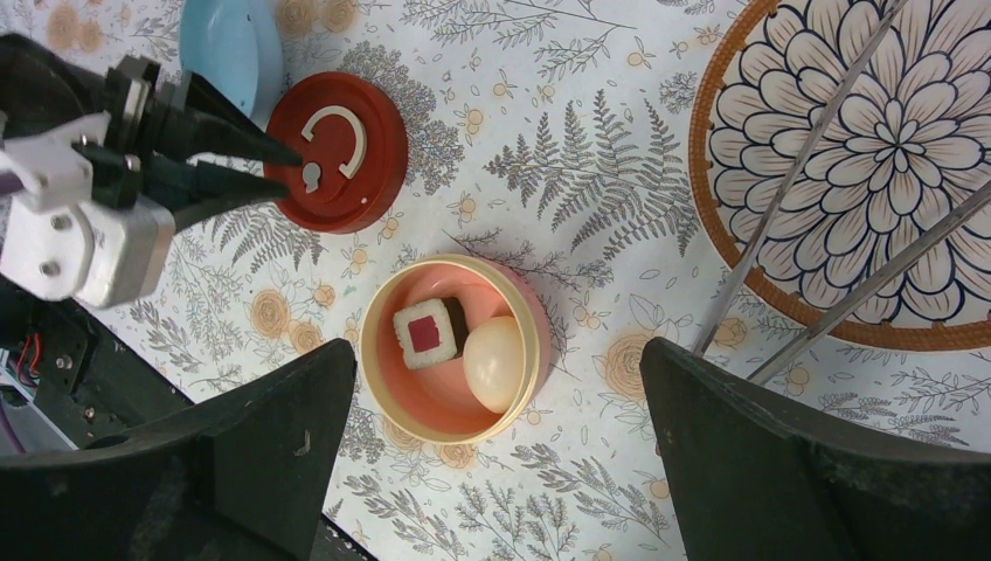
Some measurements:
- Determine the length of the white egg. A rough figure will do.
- 6 cm
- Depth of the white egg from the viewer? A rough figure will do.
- 30 cm
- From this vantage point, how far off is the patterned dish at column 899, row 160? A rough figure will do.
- 26 cm
